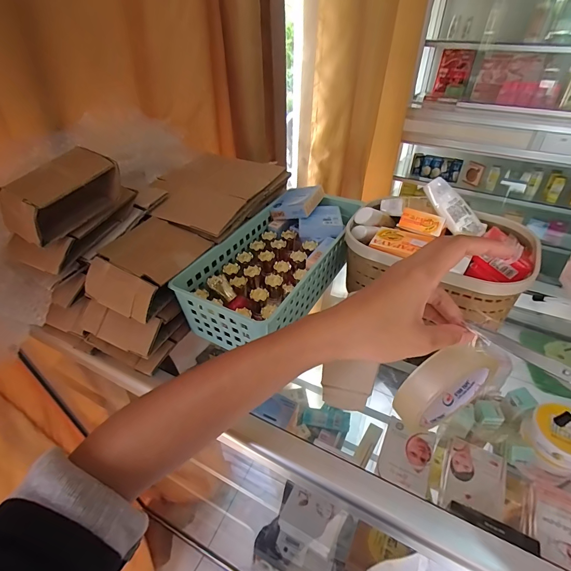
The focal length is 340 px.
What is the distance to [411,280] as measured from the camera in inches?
9.29

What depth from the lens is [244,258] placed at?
1.503ft

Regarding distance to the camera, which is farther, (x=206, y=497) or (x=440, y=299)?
(x=206, y=497)

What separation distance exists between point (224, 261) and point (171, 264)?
80mm

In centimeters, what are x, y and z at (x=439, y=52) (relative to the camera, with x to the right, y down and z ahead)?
(72.8, -110.3, 158.7)

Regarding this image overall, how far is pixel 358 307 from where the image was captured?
0.789ft

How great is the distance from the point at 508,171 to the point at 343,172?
6.311 ft

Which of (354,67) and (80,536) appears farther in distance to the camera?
(354,67)

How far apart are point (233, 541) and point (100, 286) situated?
3.508 ft

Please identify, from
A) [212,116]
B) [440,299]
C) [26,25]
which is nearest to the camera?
[440,299]

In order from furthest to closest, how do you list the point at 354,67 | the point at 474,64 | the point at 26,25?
the point at 474,64 > the point at 354,67 > the point at 26,25

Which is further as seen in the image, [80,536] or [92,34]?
[92,34]

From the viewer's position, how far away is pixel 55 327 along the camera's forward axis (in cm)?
41.2

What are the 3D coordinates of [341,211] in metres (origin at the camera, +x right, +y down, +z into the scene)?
(0.085, -0.112, 0.510)

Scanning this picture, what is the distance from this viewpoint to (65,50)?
1.682 ft

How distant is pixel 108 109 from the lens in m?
0.602

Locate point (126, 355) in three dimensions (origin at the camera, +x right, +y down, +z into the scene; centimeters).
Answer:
(-18.6, 8.2, 39.2)

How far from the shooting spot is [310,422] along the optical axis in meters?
0.778

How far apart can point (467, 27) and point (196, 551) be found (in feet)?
7.598

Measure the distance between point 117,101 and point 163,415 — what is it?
596 millimetres

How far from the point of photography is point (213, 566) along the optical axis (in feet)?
3.472

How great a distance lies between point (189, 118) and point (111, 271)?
17.22 inches

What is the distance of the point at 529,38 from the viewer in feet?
4.126
